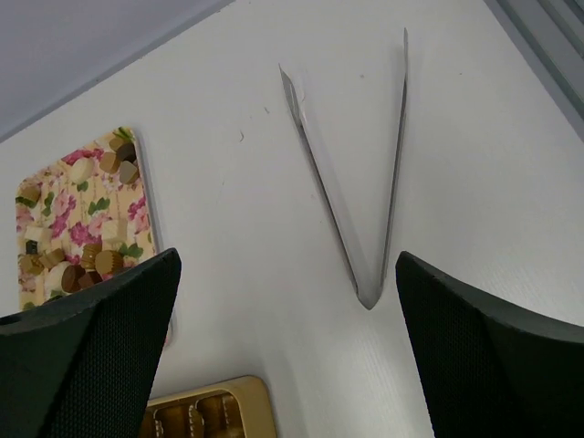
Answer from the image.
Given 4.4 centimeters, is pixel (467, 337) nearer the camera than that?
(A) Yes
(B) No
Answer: B
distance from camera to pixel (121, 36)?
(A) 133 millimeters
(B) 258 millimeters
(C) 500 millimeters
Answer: C
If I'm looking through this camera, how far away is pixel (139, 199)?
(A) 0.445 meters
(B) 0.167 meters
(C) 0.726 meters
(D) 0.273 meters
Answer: A
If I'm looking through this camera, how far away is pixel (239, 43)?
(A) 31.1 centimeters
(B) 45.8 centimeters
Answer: B
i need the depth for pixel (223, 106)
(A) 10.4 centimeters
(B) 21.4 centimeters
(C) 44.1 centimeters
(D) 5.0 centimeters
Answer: C
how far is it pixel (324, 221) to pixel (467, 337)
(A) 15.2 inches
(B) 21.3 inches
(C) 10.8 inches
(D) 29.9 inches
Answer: C
